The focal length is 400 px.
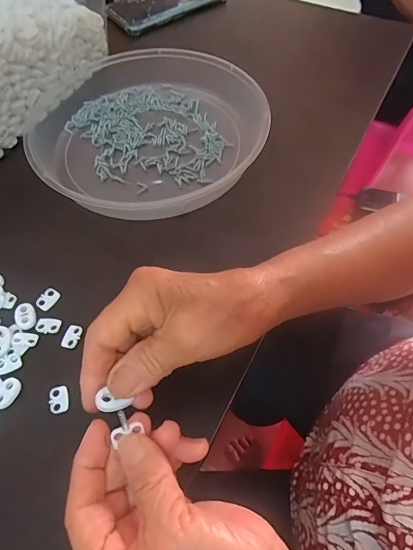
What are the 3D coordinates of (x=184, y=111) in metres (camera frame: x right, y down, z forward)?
(-0.025, -0.185, 0.448)

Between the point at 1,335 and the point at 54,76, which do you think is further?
the point at 54,76

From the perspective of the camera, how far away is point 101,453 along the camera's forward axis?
0.701 feet

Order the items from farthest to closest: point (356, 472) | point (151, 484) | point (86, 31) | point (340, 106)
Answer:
point (340, 106) > point (86, 31) > point (356, 472) > point (151, 484)

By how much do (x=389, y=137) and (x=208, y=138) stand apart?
698 millimetres

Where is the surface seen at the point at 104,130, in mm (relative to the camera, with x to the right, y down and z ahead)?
(-112, -159, 435)

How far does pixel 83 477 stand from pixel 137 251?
0.197 m

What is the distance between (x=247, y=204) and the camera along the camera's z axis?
1.196 ft

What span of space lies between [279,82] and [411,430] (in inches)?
18.88

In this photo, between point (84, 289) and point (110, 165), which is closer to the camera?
point (84, 289)

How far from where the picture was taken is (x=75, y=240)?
0.365 m

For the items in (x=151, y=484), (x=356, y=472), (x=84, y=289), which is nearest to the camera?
(x=151, y=484)

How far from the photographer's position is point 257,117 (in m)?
0.397

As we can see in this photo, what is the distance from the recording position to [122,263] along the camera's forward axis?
0.350m

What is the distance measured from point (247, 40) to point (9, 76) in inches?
13.48

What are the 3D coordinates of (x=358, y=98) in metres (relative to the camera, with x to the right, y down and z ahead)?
(0.207, -0.240, 0.541)

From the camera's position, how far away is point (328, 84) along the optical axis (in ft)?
1.808

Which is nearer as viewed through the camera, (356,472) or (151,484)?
(151,484)

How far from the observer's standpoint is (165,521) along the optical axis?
7.07 inches

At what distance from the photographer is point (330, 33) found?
55.2 centimetres

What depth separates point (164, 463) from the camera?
8.17 inches

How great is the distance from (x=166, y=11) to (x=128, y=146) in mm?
265

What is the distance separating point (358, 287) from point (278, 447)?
0.375 metres
